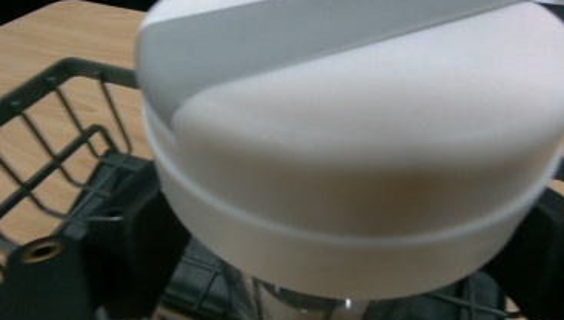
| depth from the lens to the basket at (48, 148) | 16.5cm |
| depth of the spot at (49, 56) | 37.4cm |
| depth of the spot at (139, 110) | 30.3cm |
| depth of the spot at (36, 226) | 21.7cm |
